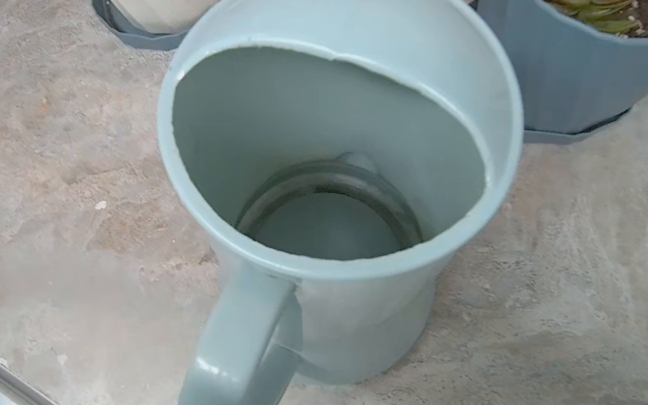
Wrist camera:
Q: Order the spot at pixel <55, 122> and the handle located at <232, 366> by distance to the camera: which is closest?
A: The handle located at <232, 366>
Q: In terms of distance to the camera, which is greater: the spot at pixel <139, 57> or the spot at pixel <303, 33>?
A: The spot at pixel <139, 57>
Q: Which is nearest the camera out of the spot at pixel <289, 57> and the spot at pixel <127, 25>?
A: The spot at pixel <289, 57>
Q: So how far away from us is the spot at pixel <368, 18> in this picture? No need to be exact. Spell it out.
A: Sixteen centimetres
